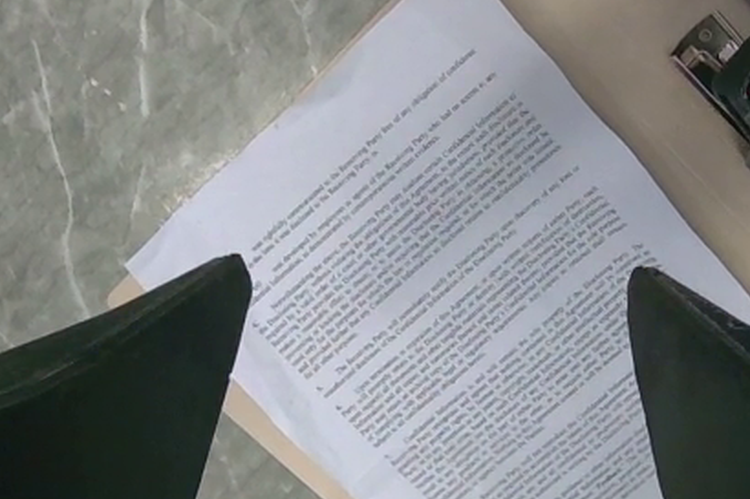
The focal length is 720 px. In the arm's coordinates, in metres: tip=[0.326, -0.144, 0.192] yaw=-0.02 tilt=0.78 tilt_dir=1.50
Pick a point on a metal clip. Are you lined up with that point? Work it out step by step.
Metal clip: pixel (707, 48)
Where the gripper would land, going straight down: (434, 194)
Error right in the picture ≈ 0.122 m
Error up in the picture ≈ 0.066 m
Picture right, in the arm's axes = (cos(yaw), sin(yaw)) = (cos(-0.02), sin(-0.02)) = (1.000, -0.020)
Picture up, in the arm's axes = (-sin(yaw), cos(yaw)) = (0.020, 1.000)
Move = error right × picture right + error up × picture up = 0.122 × (1.000, -0.020) + 0.066 × (0.020, 1.000) = (0.123, 0.064) m
Goal = tip + move = (0.326, -0.144) + (0.123, 0.064) = (0.449, -0.080) m
Distance to move = √(0.123² + 0.064²) = 0.139 m
Lined up (within 0.02 m)? 0.139 ≥ 0.02, so no
